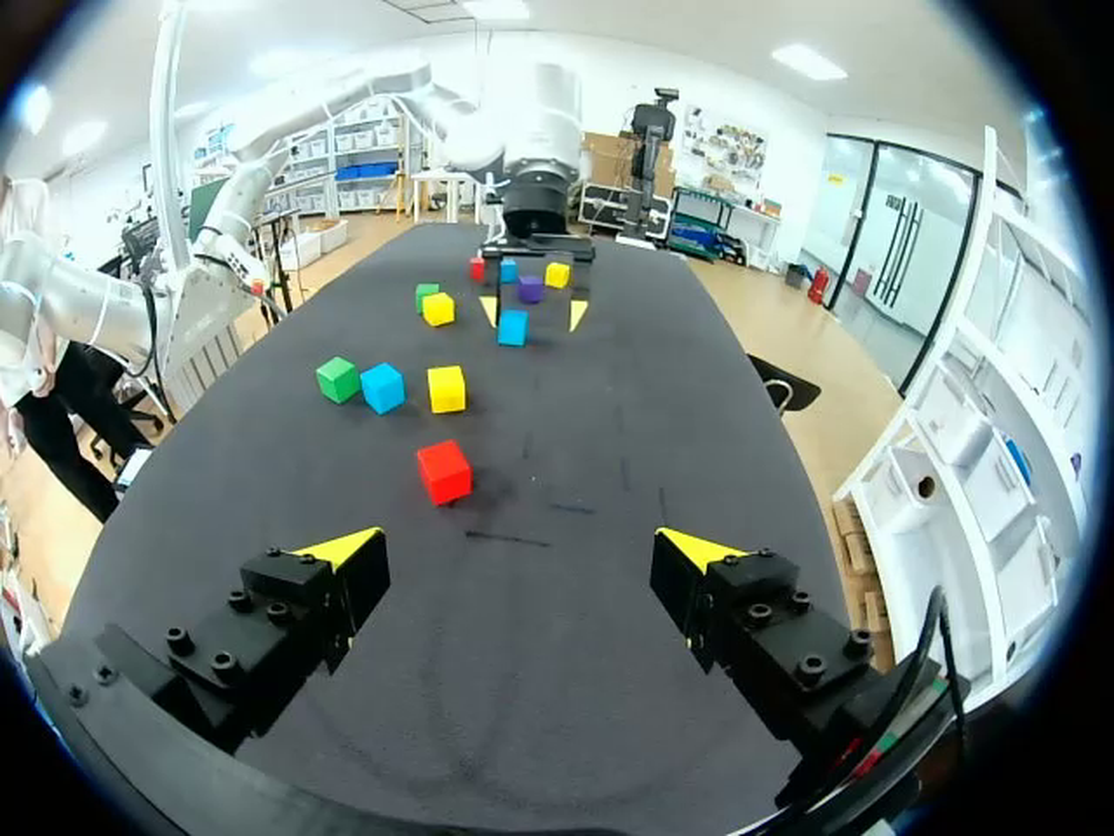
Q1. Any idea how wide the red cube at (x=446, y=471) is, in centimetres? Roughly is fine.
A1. around 3 cm

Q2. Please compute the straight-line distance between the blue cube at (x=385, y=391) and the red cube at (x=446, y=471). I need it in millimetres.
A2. around 113 mm

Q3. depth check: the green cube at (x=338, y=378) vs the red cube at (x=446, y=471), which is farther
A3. the green cube

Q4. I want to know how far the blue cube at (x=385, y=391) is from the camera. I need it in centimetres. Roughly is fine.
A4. around 31 cm

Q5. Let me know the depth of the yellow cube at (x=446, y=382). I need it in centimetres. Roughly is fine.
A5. around 32 cm

